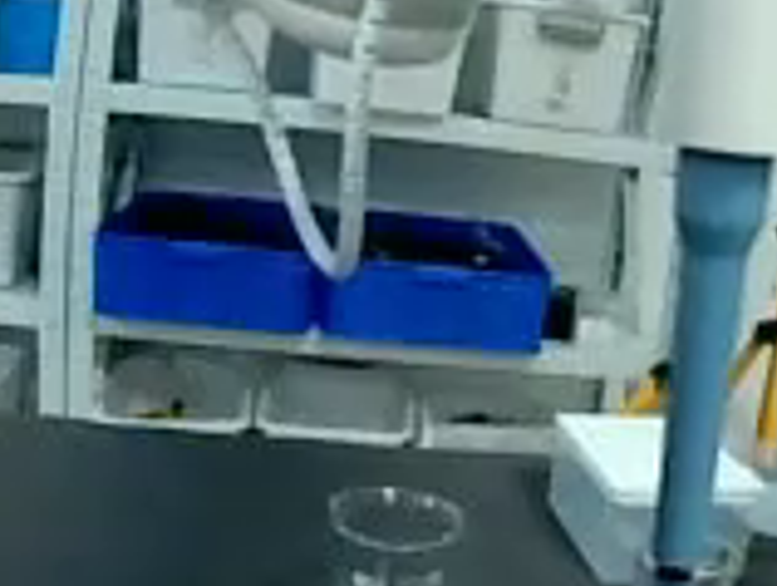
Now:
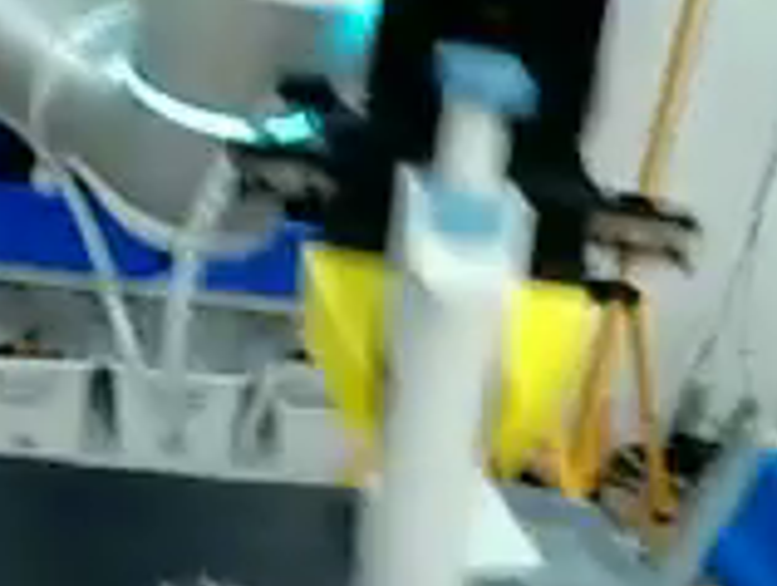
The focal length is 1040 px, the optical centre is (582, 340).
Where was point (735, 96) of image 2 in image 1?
out of view
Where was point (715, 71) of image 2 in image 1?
out of view
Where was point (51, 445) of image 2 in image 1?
hidden
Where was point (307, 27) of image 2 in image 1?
out of view
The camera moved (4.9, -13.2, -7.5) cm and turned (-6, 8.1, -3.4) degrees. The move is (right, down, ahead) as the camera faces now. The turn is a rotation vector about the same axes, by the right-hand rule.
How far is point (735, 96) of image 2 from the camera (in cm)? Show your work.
Same point in image 1: out of view, so can't triangulate
Depth ~ 267.6 cm
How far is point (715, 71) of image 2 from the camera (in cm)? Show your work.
Same point in image 1: out of view, so can't triangulate
Depth ~ 263.0 cm
